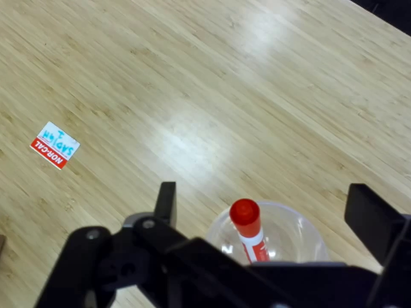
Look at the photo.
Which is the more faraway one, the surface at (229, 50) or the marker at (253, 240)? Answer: surface at (229, 50)
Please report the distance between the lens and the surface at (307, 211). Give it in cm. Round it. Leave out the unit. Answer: 32
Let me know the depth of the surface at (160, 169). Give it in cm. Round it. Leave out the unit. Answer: 35
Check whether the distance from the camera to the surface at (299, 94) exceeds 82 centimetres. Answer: No.
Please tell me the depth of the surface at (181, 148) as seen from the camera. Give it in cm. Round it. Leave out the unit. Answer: 35
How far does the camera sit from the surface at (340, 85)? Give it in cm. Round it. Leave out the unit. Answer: 35
